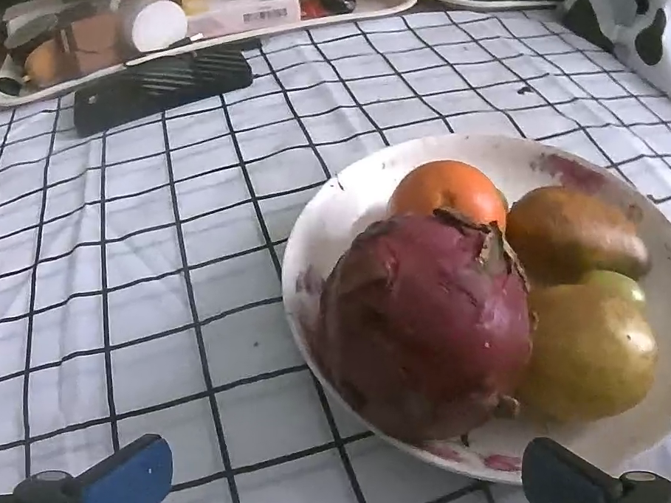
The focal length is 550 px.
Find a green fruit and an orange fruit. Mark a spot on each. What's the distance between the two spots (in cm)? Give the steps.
Green fruit: pixel (592, 365), depth ≈ 18.0 cm
Orange fruit: pixel (456, 185), depth ≈ 21.7 cm
Gap across the image ≈ 8.2 cm
Depth gap = 21.7 − 18.0 = 3.7 cm
Distance = √(gap across the image² + depth gap²) = √(8.2² + 3.7²) = 9.0 cm
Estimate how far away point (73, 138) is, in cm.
37.2
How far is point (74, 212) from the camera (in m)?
0.315
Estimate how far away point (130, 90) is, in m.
0.387
